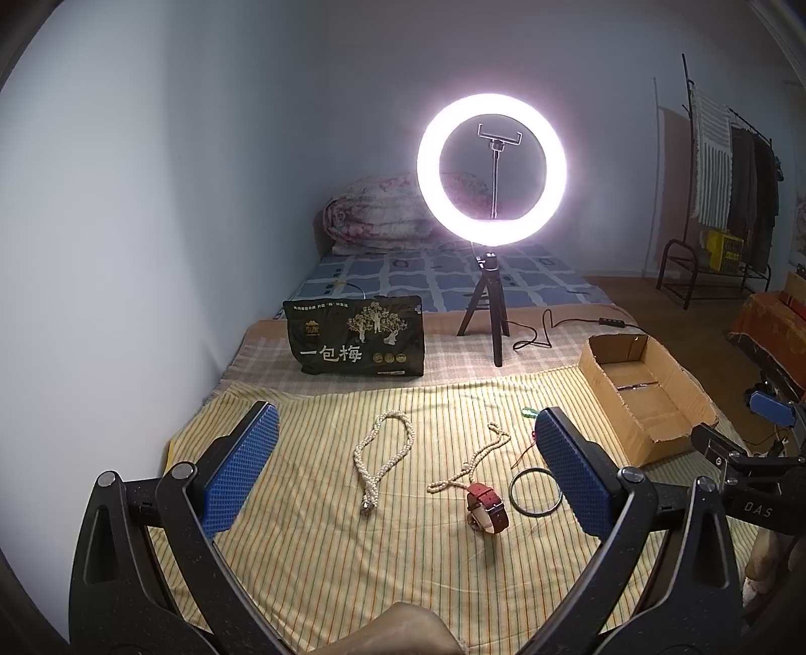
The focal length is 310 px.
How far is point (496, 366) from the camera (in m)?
0.554
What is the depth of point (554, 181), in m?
0.448
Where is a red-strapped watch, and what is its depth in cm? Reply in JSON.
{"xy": [486, 506], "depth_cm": 25.8}
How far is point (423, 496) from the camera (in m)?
0.327
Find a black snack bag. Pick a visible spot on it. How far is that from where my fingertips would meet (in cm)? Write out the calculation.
Where the fingertips would meet: at (403, 398), depth ≈ 13.1 cm
Black snack bag: at (355, 337), depth ≈ 51.9 cm
Ahead = object depth - fingertip depth = 51.9 - 13.1 = 38.8 cm
Right of the fingertips ≈ -8.1 cm
Down from the fingertips ≈ -0.1 cm
Straight-line distance = √(ahead² + right² + down²) = √(38.8² + (-8.1)² + (-0.1)²) = 39.6 cm
